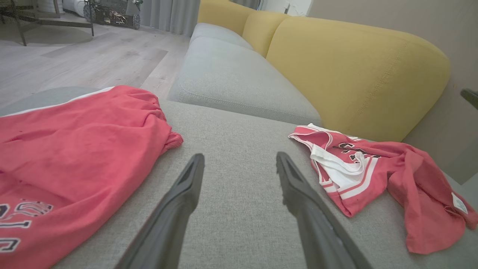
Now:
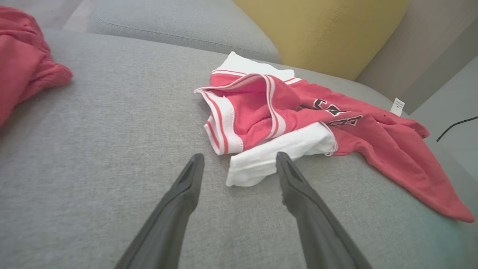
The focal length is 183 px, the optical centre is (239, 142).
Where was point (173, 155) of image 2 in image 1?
[252, 210]
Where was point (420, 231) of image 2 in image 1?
out of view
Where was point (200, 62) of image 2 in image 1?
[262, 130]
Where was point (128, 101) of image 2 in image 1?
[217, 162]
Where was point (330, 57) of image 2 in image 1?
[372, 124]
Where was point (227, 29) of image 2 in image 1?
[276, 98]
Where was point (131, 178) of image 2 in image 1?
[225, 225]
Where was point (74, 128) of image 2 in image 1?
hidden
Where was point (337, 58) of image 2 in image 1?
[379, 125]
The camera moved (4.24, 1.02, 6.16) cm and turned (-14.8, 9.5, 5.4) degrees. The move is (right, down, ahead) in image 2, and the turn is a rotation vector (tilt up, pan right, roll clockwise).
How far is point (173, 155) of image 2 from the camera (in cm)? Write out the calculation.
Same point in image 1: (252, 210)
Lens distortion: small
With the camera's turn undone = (252, 210) rotated by (14.8, -9.5, -5.4) degrees = (225, 160)
Disparity in x = 225 − 173 = 52 px
Pixels from centre = 225 − 239 = -14 px
Depth = (focal length × move right − pixels from centre × move ahead) ÷ disparity = (183 × 4.24 − (-14) × 6.16) ÷ 52 = (775.92 − (-86.24)) ÷ 52 = 862.16 ÷ 52 = 16.6 cm
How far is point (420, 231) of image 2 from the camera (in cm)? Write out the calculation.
Same point in image 1: out of view, so can't triangulate
Depth by eye ≈ 21.3 cm
